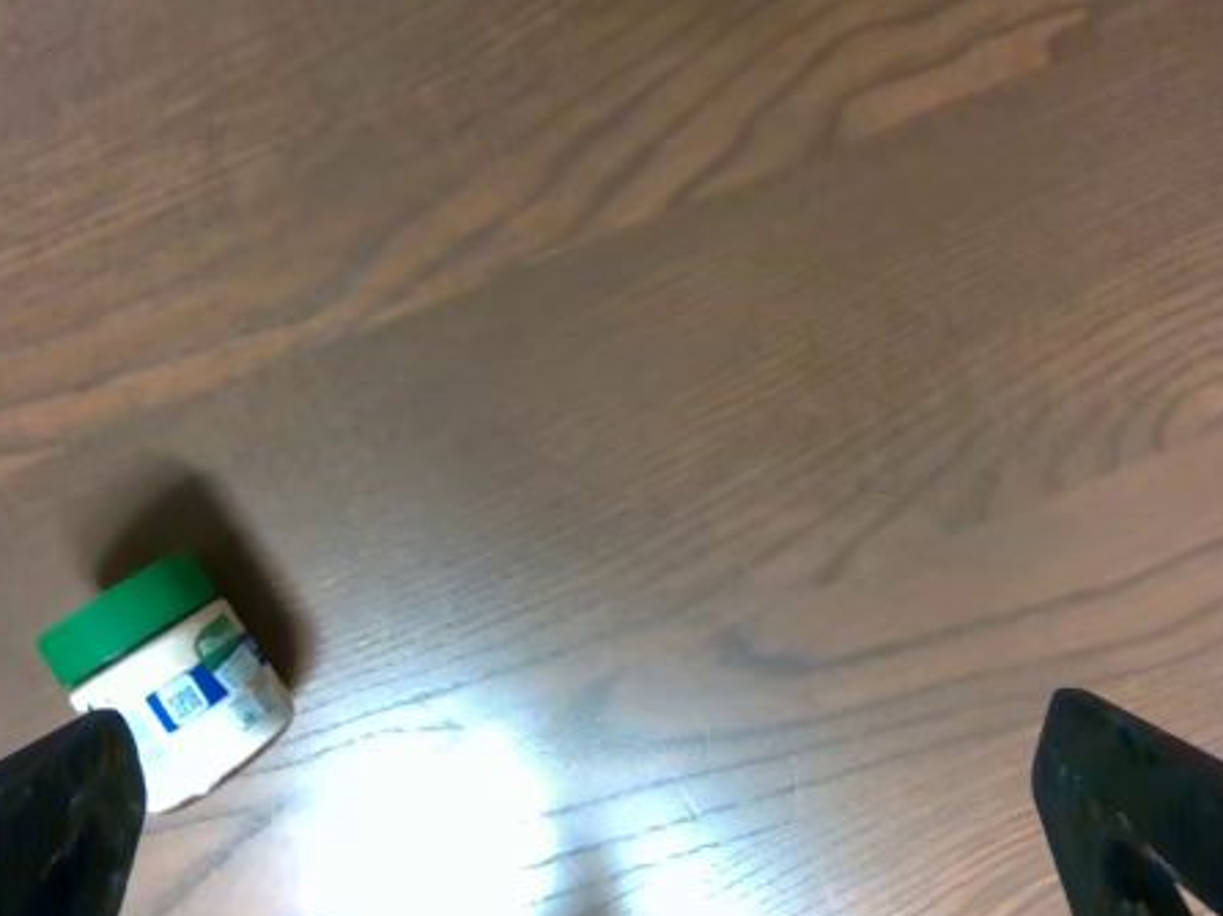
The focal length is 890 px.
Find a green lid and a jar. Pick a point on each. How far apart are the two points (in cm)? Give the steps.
Green lid: pixel (168, 591), depth ~ 34.1 cm
Jar: pixel (154, 659), depth ~ 32.2 cm
Offset across the image ~ 2.2 cm
Depth offset = 34.1 - 32.2 = 1.9 cm
Distance = sqrt(offset across the image**2 + depth offset**2) = sqrt(2.2**2 + 1.9**2) = 2.9 cm
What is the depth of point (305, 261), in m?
0.383
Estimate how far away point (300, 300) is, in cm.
38.4
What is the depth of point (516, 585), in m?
0.395
